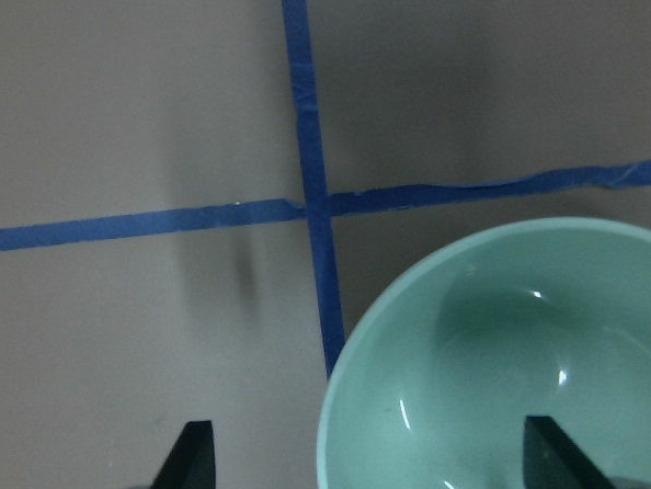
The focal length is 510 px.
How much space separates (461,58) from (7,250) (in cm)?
21.0

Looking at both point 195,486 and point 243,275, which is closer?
point 195,486

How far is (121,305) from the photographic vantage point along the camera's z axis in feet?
0.736

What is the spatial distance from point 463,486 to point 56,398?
184 mm

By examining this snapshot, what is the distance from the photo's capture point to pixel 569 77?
0.208 m

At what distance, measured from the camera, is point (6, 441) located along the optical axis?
23.3 cm

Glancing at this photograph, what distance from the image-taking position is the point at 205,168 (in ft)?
0.708

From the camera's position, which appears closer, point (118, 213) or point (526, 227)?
point (526, 227)

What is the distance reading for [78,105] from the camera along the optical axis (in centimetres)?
21.3

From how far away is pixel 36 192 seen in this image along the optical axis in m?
0.217

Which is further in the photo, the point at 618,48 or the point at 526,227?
the point at 618,48

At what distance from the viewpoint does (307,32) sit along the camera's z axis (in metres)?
0.207

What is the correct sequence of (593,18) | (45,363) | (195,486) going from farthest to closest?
(45,363)
(593,18)
(195,486)

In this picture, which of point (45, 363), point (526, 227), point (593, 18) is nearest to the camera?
point (526, 227)

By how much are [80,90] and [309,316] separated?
135 millimetres

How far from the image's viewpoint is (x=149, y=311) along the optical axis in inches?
8.85

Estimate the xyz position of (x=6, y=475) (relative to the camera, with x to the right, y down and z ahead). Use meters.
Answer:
(-0.149, 0.108, 0.235)

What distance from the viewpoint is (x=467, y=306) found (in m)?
0.206

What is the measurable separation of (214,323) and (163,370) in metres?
0.032

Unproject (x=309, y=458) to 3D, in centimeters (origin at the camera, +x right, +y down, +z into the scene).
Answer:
(-0.7, 9.9, 23.4)

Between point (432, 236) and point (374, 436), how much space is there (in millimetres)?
86

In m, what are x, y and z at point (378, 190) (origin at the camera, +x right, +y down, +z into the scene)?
(0.023, -0.023, 0.216)

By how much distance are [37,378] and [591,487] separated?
222 mm
